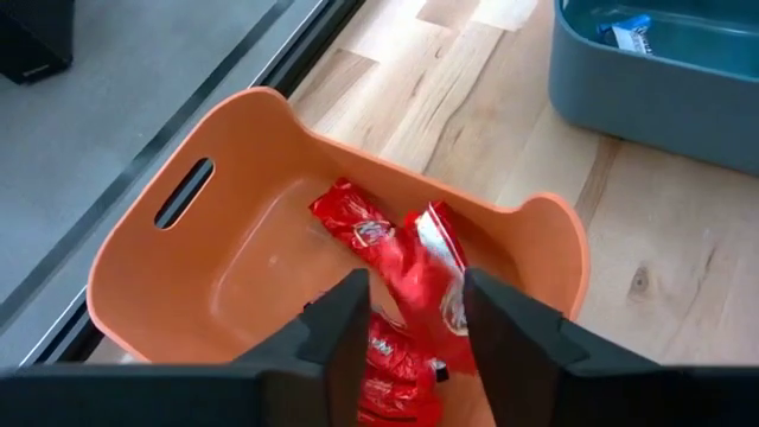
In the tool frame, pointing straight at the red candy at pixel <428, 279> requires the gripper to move down.
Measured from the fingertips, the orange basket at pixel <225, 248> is 17.5 centimetres away.
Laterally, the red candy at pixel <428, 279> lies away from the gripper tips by 1.2 centimetres right.
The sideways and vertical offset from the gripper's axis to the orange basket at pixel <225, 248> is 11.1 centimetres left and 4.7 centimetres down.
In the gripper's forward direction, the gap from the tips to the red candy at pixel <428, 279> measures 7.0 centimetres.
